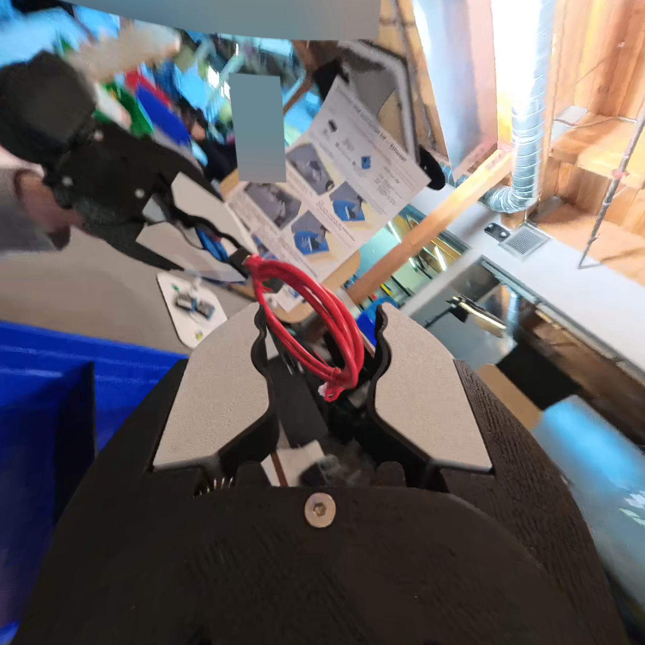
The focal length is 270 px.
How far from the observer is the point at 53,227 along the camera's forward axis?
237 millimetres

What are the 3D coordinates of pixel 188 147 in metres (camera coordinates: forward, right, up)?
(1.613, -0.798, 1.041)

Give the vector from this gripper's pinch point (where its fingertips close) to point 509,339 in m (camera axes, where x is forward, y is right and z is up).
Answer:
(3.281, 2.363, -0.223)

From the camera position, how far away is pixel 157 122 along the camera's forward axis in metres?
1.442

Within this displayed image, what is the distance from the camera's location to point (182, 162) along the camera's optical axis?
224 millimetres

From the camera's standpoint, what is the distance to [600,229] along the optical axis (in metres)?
3.098

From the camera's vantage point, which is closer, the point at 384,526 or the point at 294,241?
the point at 384,526

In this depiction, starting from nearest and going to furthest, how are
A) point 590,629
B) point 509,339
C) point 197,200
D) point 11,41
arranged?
point 590,629 → point 197,200 → point 11,41 → point 509,339

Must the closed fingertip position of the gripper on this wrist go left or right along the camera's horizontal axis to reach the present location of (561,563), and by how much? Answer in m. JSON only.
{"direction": "right", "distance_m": 0.042}

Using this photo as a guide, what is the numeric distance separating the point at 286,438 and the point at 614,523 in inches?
145.90

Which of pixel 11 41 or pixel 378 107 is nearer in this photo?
pixel 378 107

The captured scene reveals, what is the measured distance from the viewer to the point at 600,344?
2.921 m

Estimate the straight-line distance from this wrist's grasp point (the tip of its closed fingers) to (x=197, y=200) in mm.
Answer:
169

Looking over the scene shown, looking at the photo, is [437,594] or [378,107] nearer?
[437,594]

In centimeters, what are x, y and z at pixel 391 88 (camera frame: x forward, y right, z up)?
(53.5, 13.6, 46.2)

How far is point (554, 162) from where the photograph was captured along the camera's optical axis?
3.021m

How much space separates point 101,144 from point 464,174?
369.6 cm

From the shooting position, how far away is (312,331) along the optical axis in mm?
3222

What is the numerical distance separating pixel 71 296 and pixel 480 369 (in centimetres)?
163.9

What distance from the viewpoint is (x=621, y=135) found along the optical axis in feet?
7.269

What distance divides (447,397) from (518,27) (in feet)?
8.374

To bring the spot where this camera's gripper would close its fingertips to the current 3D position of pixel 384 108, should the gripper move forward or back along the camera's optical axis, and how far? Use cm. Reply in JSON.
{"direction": "forward", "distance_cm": 40.1}

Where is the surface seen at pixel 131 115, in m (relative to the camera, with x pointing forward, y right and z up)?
(0.899, -0.635, 0.689)

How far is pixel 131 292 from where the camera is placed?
1.704 feet

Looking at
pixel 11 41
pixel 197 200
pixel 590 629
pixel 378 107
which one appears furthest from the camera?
pixel 11 41

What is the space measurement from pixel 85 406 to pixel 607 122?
379.0 centimetres

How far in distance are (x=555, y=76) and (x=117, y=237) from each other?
2692mm
